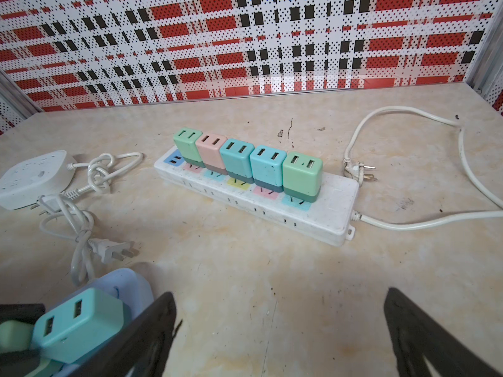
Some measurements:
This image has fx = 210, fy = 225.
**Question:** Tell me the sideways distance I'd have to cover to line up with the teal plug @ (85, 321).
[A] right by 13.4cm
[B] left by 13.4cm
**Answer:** [B]

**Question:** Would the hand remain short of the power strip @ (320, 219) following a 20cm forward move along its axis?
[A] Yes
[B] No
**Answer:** [B]

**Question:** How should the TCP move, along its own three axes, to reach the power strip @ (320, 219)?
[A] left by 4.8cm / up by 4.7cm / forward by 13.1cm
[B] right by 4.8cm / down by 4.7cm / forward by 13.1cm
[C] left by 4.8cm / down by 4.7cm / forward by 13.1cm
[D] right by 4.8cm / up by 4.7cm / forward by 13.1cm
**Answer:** [B]

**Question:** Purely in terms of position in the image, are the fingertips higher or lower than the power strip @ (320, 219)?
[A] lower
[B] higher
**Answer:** [A]

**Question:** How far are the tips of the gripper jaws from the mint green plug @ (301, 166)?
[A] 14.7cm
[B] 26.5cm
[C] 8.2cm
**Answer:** [A]

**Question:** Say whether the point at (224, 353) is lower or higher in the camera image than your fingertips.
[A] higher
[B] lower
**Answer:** [B]

